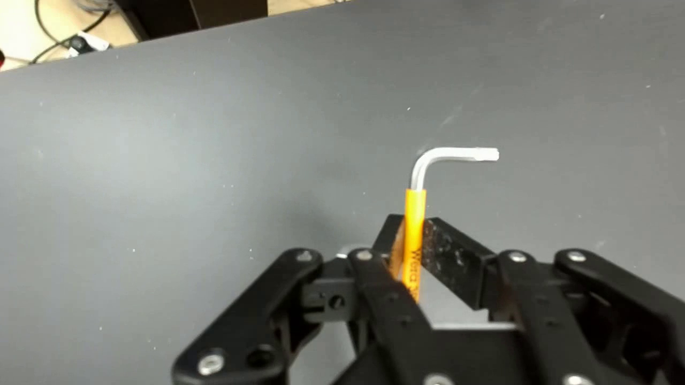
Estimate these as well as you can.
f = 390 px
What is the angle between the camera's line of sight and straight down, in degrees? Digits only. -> 13
